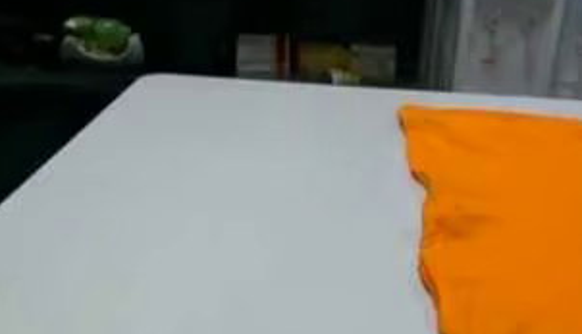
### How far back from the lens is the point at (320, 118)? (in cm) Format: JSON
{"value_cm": 69.1}

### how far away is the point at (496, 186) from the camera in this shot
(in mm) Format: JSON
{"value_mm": 528}

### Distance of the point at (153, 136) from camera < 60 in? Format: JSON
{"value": true}

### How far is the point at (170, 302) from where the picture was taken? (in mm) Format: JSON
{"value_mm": 391}

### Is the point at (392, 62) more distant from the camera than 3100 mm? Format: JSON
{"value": false}

